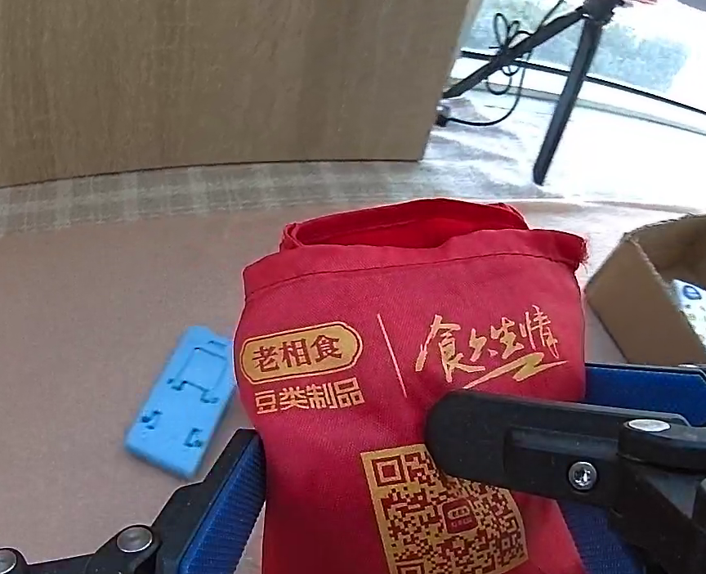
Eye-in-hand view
Find which of the spot at (572,552) and the spot at (388,11) lies farther from the camera. Use a full sentence. Comparing the spot at (388,11) and the spot at (572,552), the more distant object is the spot at (388,11).
Could you estimate how much farther the spot at (607,208) is from the camera than the spot at (258,237), in centimetres? Use a full sentence. In this image, the spot at (607,208) is behind the spot at (258,237) by roughly 11.5 centimetres.
Taking depth into account, what's the distance between the spot at (583,468) and the spot at (388,11), in centimetres? Use a full sentence. As the crow flies, the spot at (583,468) to the spot at (388,11) is 31.7 centimetres.
How far off is the spot at (319,98) from the spot at (607,208), in centimetres? Use a full sentence. The spot at (319,98) lies at a distance from the spot at (607,208) of about 28.4 centimetres.
From where the camera stands, is the spot at (583,468) or the spot at (158,322) closer? Use a full sentence. Of the spot at (583,468) and the spot at (158,322), the shallower in depth is the spot at (583,468).
